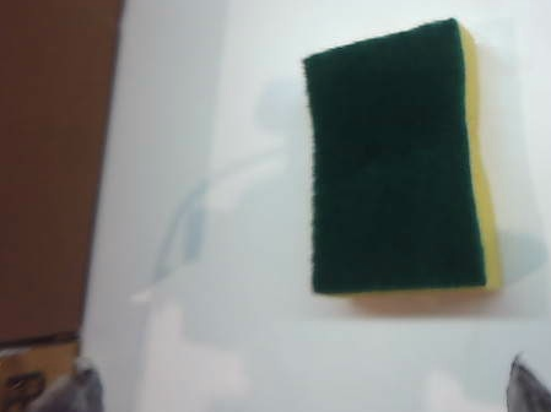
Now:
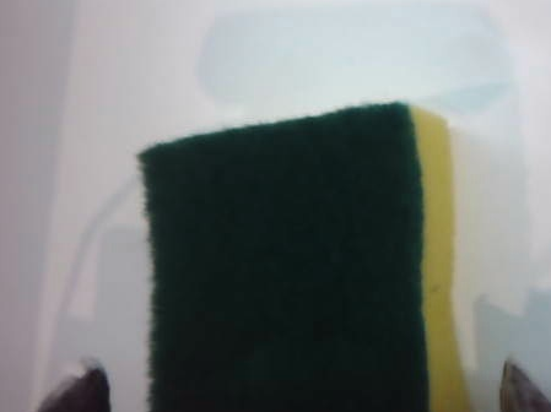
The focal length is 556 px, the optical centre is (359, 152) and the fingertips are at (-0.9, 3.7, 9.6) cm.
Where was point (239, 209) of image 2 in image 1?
[363, 84]
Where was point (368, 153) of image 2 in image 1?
[436, 46]
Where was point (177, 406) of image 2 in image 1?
[331, 203]
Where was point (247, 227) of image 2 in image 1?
[368, 93]
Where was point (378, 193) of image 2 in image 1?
[442, 66]
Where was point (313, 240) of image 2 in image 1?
[406, 96]
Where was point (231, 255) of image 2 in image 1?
[359, 110]
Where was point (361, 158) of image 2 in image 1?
[432, 49]
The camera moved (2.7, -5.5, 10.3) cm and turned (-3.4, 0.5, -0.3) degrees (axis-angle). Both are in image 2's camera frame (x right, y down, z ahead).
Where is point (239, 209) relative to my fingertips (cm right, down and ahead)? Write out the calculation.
In image 1: (363, 84)
Lens distortion: small
With the camera's turn undone = (363, 84) rotated by (3.4, -0.5, 0.3) degrees = (359, 50)
Parallax in y = 50 − 209 = -159 px
Pixels from centre = 50 − 152 = -102 px
Depth = (focal length × move down − pixels from centre × move ahead) / parallax = (556 × (-5.5) − (-102) × 10.3) / (-159) = (-3058 − (-1050.6)) / (-159) = -2007.4 / (-159) = 12.6 cm
Right of the camera = (x − centre x) × depth / focal length = (239 − 359) × 12.6 / 556 = -2.7 cm
Down from the camera = (y − centre y) × depth / focal length = (209 − 152) × 12.6 / 556 = 1.3 cm
From the fingertips = (right, down, depth) − fingertips = (-2.7, 1.3, 12.6) − (-0.9, 3.7, 9.6) = (-1.8, -2.4, 3.0) cm
If I closed now, would that point be between the fingertips? no
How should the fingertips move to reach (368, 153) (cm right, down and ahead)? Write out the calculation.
In image 1: (436, 46)
Lens distortion: small
With the camera's turn undone = (436, 46) rotated by (3.4, -0.5, 0.3) degrees = (433, 12)
Parallax in y = 12 − 153 = -141 px
Pixels from centre = 12 − 152 = -140 px
Depth = (focal length × move down − pixels from centre × move ahead) / parallax = (556 × (-5.5) − (-140) × 10.3) / (-141) = (-3058 − (-1442)) / (-141) = -1616 / (-141) = 11.5 cm
Right of the camera = (x − centre x) × depth / focal length = (368 − 359) × 11.5 / 556 = 0.2 cm
Down from the camera = (y − centre y) × depth / focal length = (153 − 152) × 11.5 / 556 = 0.0 cm
From the fingertips = (right, down, depth) − fingertips = (0.2, 0.0, 11.5) − (-0.9, 3.7, 9.6) = (1.1, -3.7, 1.9) cm
If I closed now, would that point be between the fingertips? no
